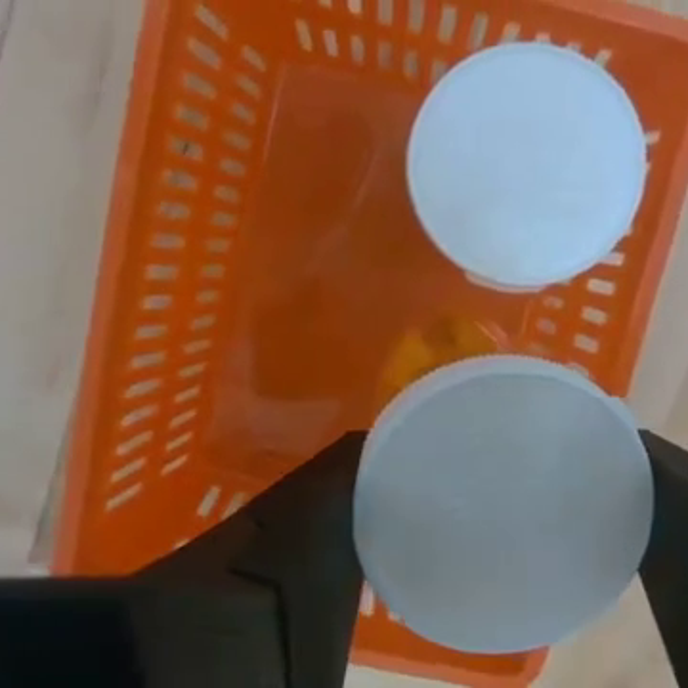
I need the offset from my fingertips to the white cap at <526, 153> along my own left/right, up/down and forward/back axes. Use cm.
0.6 to the right; 4.9 up; 2.5 forward
I need the offset from my fingertips to the orange basket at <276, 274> along my own left/right, up/down and forward/back axes. Use cm.
5.8 to the left; 1.2 up; 8.2 forward
